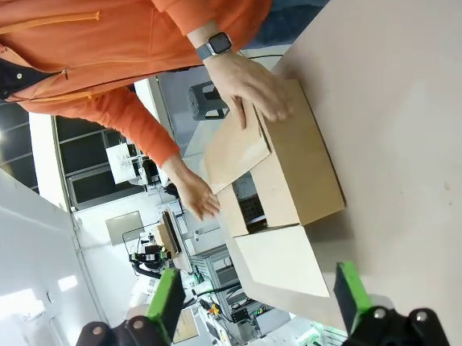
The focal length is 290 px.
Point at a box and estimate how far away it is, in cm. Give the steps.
Location: (273, 179)
Opposite edges: (244, 109), (320, 295)
Size in the image = √((320 - 244)² + (295 - 109)²) = 201 px
Actual size ≈ 34.8 cm
Distance from the camera = focal length · actual size / size in the image = 290 · 34.8 / 201 = 50.2 cm
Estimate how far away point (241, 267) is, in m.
1.109
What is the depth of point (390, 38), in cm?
31.0
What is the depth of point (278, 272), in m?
0.589
